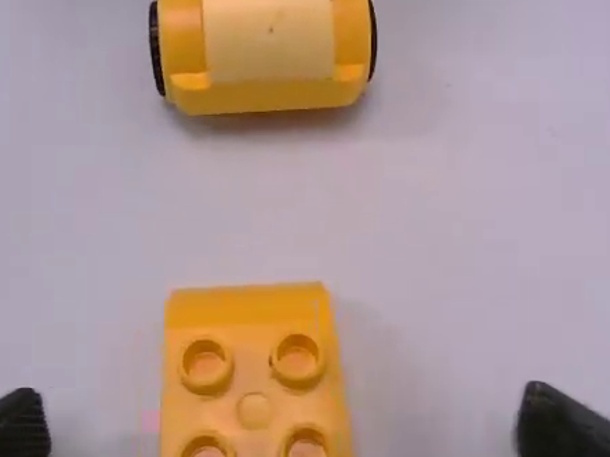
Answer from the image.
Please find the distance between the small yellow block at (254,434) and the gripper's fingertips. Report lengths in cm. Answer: That's about 1.0cm.
